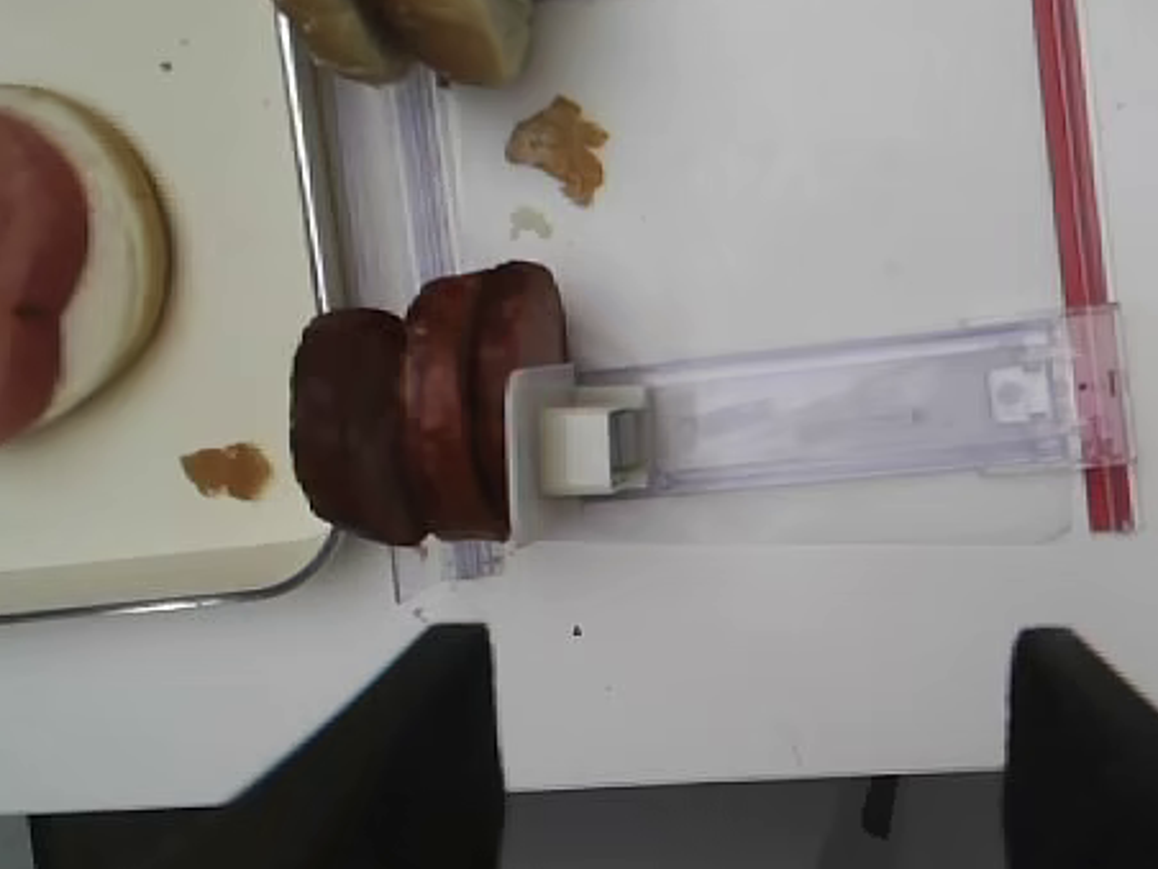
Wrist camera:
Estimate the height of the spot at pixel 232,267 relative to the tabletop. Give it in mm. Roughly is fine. 0 millimetres
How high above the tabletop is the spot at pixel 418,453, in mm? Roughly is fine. 64 millimetres
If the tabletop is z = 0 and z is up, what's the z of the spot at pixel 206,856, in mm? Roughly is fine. 241 millimetres
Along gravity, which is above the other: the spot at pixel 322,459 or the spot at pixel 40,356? the spot at pixel 322,459
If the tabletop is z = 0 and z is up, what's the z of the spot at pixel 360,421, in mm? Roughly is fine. 72 millimetres
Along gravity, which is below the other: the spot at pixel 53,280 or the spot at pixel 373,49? the spot at pixel 53,280
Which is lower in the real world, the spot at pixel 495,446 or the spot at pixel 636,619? the spot at pixel 636,619
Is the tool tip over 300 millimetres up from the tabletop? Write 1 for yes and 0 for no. 0
